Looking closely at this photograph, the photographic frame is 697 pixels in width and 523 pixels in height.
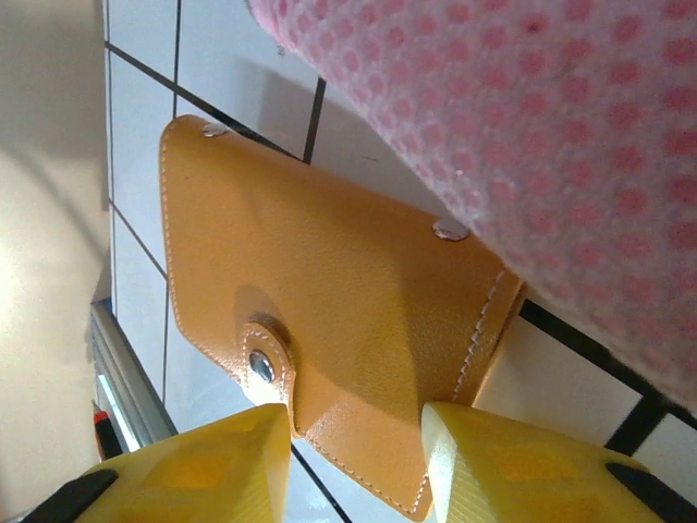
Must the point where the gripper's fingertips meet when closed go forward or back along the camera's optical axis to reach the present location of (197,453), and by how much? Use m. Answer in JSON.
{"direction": "back", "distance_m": 0.022}

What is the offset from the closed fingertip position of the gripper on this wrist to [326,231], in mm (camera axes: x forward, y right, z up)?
(1, -7, 42)

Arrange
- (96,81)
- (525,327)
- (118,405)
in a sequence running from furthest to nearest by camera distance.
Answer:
(118,405) > (96,81) > (525,327)

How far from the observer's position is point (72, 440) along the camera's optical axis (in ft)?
1.576

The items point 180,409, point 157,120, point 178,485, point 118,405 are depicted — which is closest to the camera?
point 178,485

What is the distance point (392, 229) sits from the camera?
8.6 cm

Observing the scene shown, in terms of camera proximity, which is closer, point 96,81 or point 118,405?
point 96,81

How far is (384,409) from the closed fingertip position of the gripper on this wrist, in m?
0.008

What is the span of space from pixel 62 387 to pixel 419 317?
48.2 centimetres

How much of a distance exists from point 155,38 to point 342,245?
170 millimetres

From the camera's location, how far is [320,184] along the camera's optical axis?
0.098 meters

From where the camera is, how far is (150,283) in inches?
10.22

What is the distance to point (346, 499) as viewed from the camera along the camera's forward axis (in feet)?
0.459

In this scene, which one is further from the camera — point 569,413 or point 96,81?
point 96,81

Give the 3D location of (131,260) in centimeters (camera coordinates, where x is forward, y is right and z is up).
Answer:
(28.3, -14.4, 0.3)

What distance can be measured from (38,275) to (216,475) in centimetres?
39.3

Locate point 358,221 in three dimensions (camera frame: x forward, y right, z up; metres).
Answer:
(0.090, 0.002, 0.009)

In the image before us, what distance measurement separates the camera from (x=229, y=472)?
0.064 metres

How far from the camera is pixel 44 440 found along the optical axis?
1.495 ft

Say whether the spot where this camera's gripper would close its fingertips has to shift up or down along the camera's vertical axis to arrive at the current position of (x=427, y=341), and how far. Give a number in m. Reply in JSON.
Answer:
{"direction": "up", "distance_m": 0.019}

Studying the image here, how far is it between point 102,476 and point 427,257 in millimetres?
63

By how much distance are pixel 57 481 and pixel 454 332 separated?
59.1cm

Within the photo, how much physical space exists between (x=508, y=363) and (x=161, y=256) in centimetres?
20.3

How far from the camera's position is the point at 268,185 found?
0.103 metres

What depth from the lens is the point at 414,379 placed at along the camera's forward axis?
3.55 inches

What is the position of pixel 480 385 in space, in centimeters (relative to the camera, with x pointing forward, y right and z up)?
(8.3, 2.6, -2.3)

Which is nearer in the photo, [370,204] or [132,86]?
[370,204]
